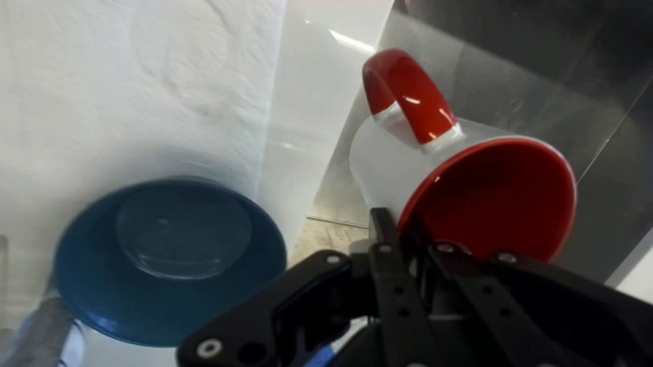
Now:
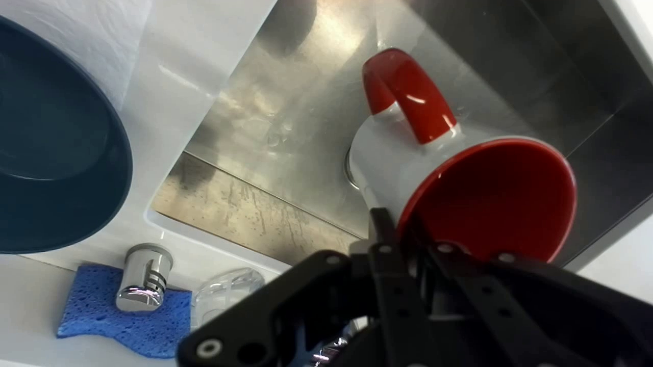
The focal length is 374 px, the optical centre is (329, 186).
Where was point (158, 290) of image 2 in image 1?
hidden
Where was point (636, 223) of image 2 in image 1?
out of view
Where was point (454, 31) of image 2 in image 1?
[489, 39]
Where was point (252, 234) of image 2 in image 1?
hidden
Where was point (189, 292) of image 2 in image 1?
hidden
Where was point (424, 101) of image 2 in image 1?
moved
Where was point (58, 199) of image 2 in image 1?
[223, 291]
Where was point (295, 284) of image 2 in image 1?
on the gripper
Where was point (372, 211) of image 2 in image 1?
on the gripper
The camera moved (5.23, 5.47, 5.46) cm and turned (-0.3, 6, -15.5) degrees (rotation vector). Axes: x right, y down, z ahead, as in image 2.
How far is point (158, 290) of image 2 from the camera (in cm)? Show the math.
In image 1: hidden, so can't triangulate
Estimated depth ≈ 35.5 cm
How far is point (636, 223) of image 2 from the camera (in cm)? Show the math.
In image 1: out of view, so can't triangulate
Estimated depth ≈ 54.8 cm
